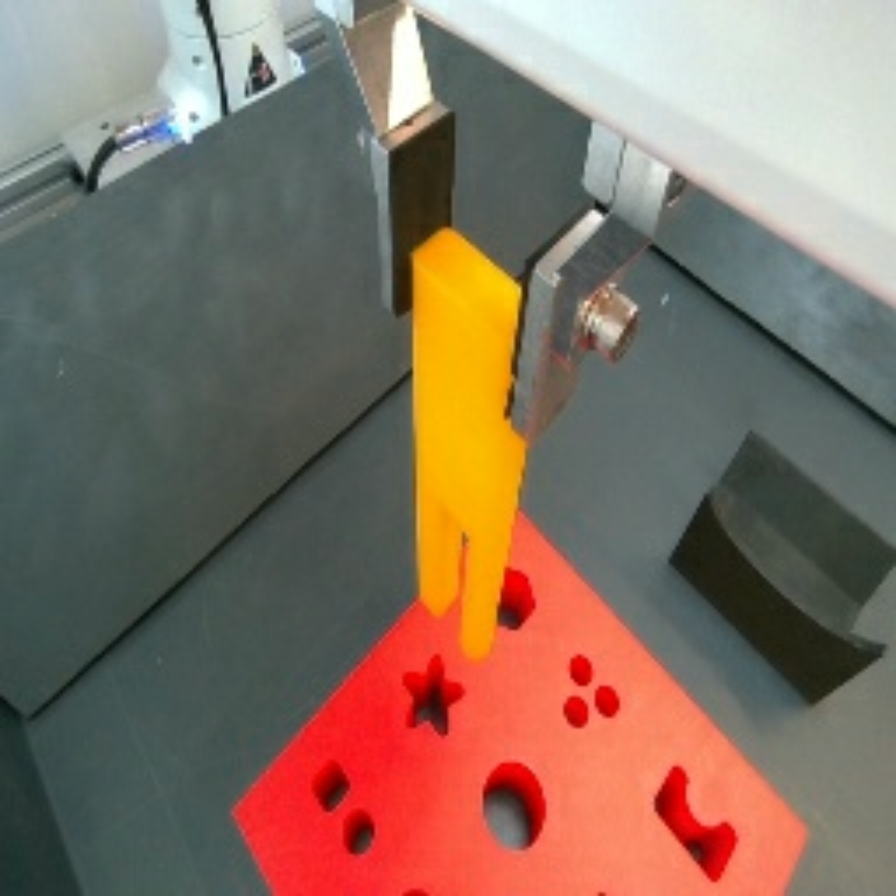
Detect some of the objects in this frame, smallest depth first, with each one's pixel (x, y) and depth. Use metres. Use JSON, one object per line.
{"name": "red board with holes", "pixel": [565, 761], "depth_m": 0.319}
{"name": "black curved block", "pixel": [768, 547], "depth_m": 0.429}

